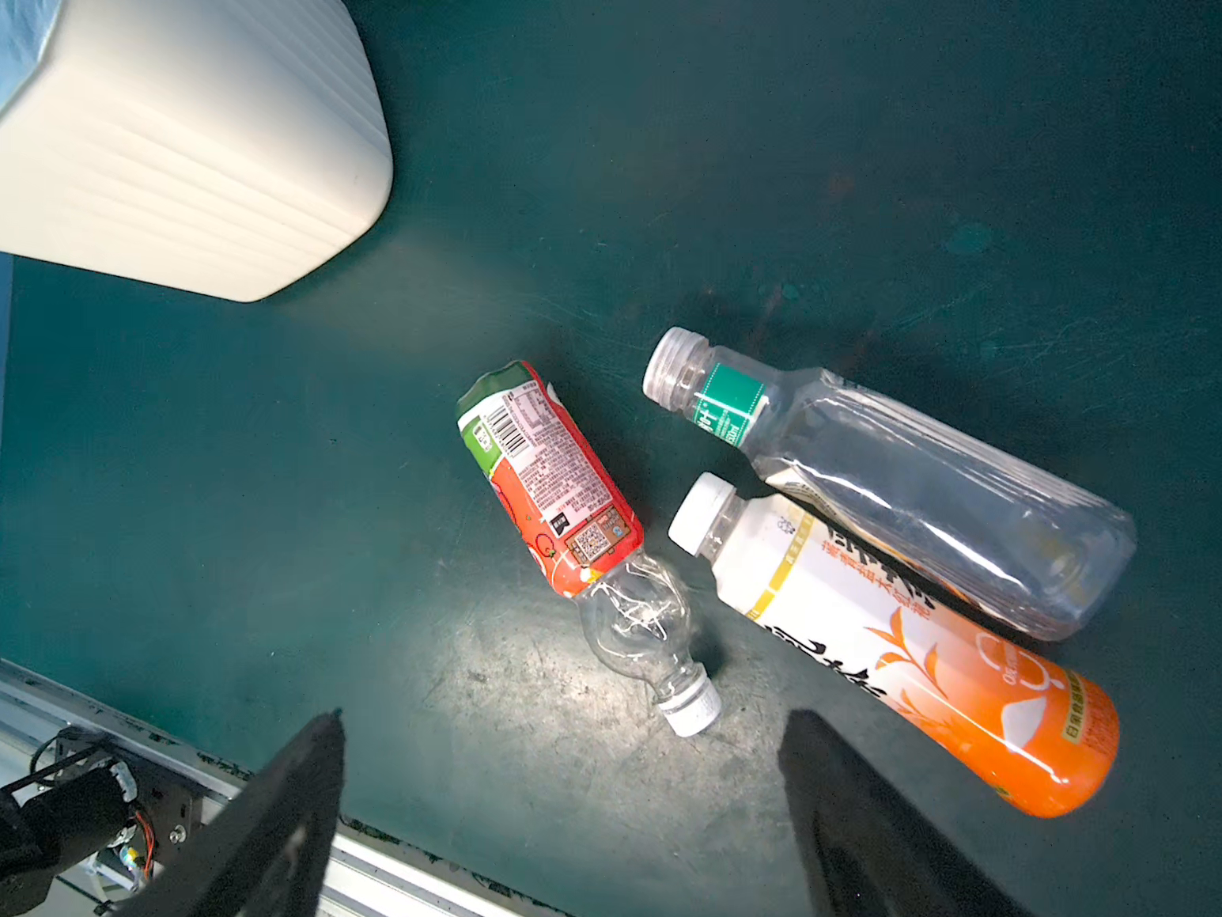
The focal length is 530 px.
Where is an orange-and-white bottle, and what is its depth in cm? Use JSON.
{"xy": [1027, 723], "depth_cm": 21.3}
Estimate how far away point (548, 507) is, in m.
0.29
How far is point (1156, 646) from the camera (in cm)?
24.4
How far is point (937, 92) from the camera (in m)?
0.28
